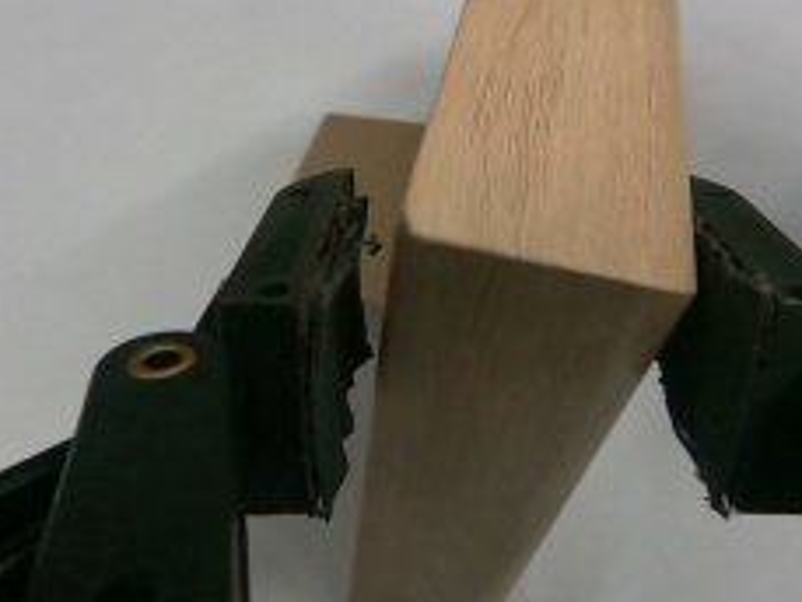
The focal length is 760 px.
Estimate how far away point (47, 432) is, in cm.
17.5
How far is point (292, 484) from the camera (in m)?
0.079
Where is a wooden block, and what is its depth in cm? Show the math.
Pixel: (541, 278)
Opposite edges: (402, 214), (691, 251)
Apparent size = √((691 − 402)² + (251 − 214)²) = 291 px
True size ≈ 2.9 cm
Distance from the camera = focal length × true size / apparent size = 760 × 2.9 / 291 = 7.6 cm
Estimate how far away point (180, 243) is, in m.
0.217
